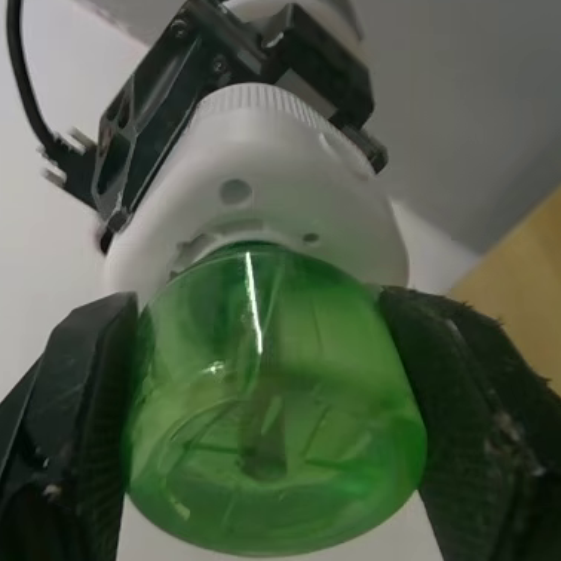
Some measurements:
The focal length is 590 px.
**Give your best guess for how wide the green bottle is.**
Roughly 3.8 centimetres.

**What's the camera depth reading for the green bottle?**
Roughly 7.4 centimetres.

